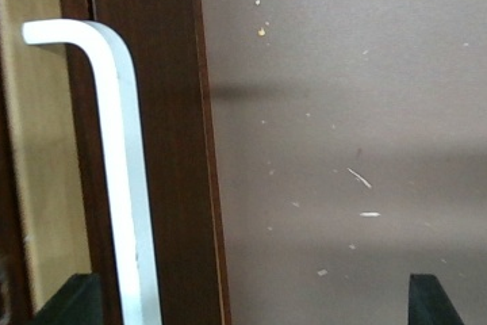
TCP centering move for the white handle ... Left 4.5 cm; up 7.6 cm
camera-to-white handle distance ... 15.8 cm
